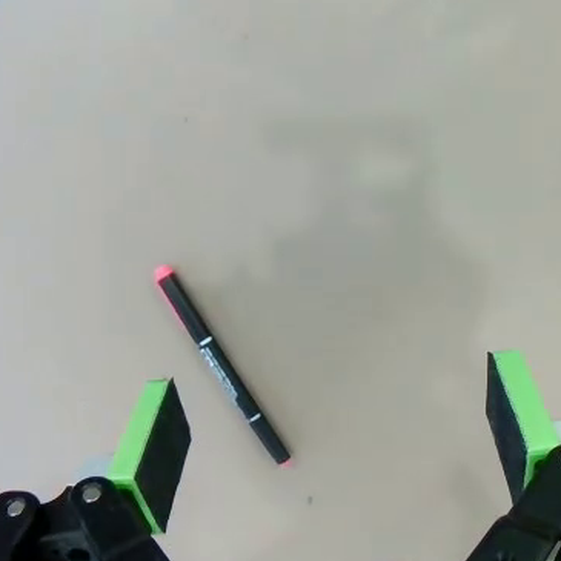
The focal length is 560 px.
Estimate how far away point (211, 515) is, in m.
0.324
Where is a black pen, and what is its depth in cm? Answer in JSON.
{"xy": [223, 368], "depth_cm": 30.7}
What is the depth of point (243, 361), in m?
0.315
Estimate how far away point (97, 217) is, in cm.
31.8
